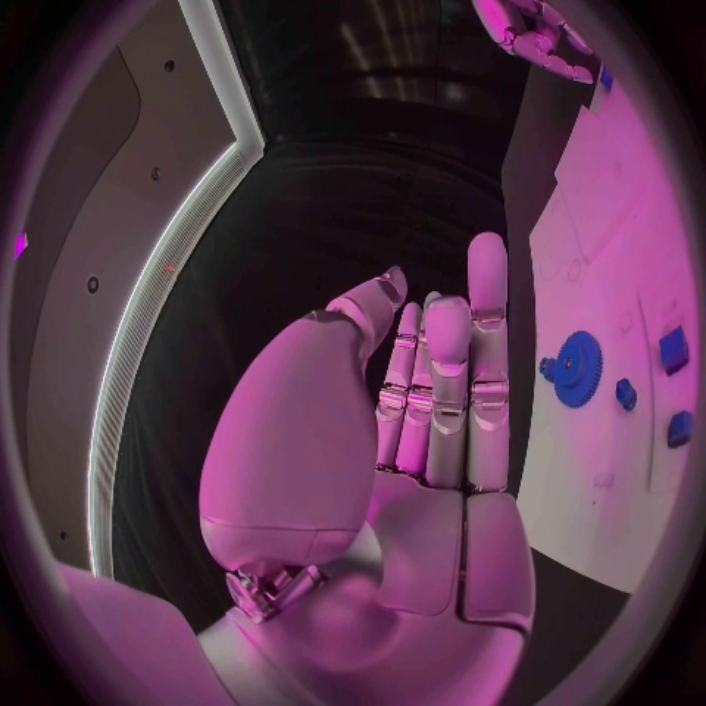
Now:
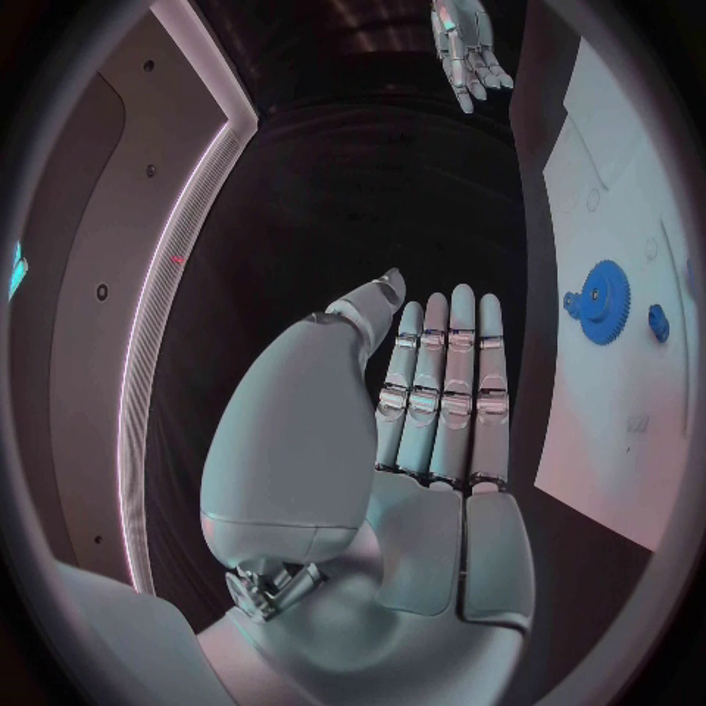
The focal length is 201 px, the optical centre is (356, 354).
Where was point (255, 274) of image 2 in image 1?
[246, 298]
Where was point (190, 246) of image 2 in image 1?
[185, 256]
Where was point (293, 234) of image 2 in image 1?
[287, 265]
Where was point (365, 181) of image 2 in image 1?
[360, 223]
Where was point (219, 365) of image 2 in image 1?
[203, 383]
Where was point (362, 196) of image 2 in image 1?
[357, 237]
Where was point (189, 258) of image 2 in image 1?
[182, 268]
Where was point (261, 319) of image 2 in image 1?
[248, 345]
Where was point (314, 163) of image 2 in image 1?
[313, 198]
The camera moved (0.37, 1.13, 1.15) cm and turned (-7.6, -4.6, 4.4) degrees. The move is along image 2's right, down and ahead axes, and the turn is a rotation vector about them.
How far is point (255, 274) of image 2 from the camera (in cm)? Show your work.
Same point in image 1: (246, 298)
Lens distortion: too large to triangulate
Estimated depth ≈ 71.1 cm
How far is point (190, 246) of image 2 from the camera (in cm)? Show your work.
Same point in image 1: (185, 256)
Lens distortion: too large to triangulate
Estimated depth ≈ 99.0 cm
